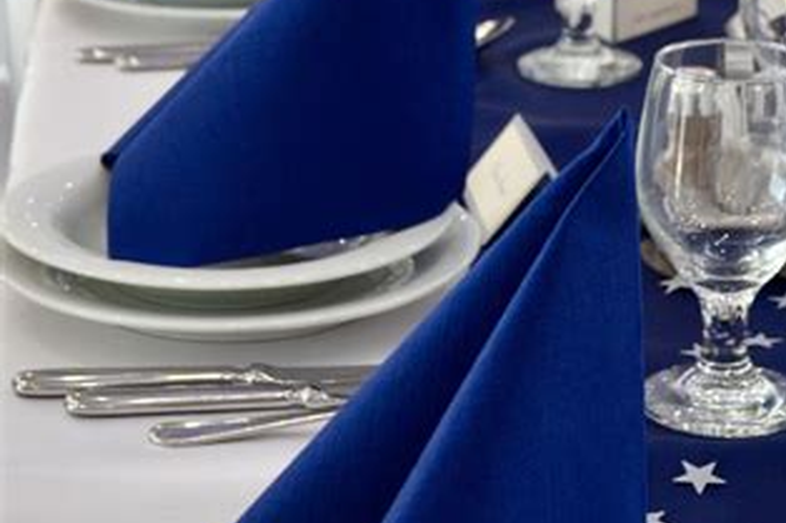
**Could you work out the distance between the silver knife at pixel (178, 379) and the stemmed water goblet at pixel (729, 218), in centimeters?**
25.1 cm

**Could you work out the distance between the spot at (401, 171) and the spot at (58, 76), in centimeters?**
40.0 cm

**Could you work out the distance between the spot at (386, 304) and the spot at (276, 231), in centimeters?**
6.4 cm

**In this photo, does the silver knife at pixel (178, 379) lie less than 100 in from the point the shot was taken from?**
yes

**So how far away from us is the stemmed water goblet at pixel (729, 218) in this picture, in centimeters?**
163.9 cm

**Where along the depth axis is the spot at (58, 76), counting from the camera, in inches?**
84.1 in

